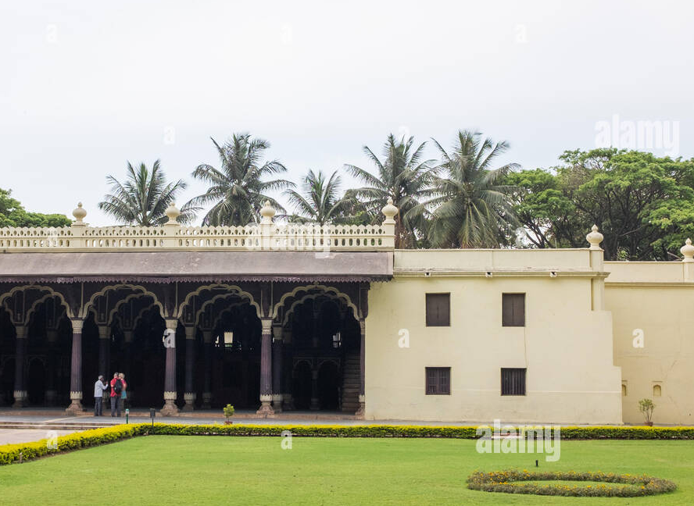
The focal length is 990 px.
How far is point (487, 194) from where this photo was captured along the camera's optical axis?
144 feet

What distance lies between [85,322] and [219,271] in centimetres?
820

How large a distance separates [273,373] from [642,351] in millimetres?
11201

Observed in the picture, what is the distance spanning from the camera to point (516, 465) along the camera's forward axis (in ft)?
54.2

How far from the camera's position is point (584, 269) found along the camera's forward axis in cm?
2891

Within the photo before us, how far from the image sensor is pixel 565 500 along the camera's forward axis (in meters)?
12.5

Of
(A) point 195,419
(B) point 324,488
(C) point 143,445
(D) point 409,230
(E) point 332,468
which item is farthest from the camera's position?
(D) point 409,230

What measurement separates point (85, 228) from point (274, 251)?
602cm

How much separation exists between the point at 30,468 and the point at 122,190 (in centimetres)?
3514

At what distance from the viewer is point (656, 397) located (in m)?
30.3

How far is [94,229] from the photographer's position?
30.2 m

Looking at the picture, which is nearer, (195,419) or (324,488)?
(324,488)

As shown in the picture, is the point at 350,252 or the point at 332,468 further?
the point at 350,252

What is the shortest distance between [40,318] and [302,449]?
54.5 ft

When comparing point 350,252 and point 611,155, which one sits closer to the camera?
point 350,252

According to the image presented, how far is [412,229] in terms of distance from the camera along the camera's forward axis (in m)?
45.4

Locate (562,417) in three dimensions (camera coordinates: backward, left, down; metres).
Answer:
(-28.21, -6.03, 4.62)

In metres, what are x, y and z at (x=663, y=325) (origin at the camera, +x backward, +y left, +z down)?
(-30.63, -9.53, 2.19)

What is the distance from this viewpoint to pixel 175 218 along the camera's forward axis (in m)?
29.8

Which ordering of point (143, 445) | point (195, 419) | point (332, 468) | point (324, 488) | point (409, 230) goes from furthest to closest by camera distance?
point (409, 230), point (195, 419), point (143, 445), point (332, 468), point (324, 488)

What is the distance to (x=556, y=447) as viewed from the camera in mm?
21095

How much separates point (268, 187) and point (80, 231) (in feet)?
61.3

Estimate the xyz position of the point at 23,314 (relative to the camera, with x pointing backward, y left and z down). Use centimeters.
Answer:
(-3105, 1029, 195)
